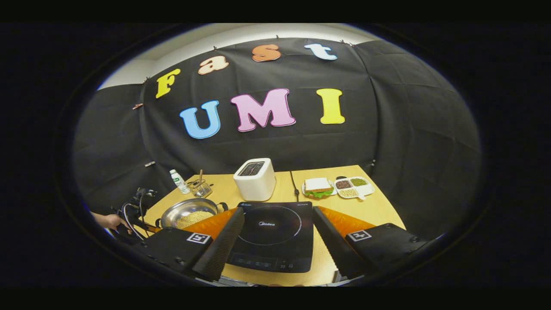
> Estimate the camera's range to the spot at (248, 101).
About 72.6 cm.
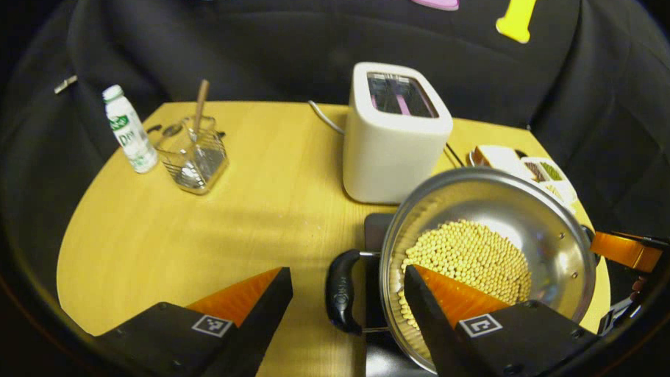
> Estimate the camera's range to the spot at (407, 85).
About 33.2 cm.
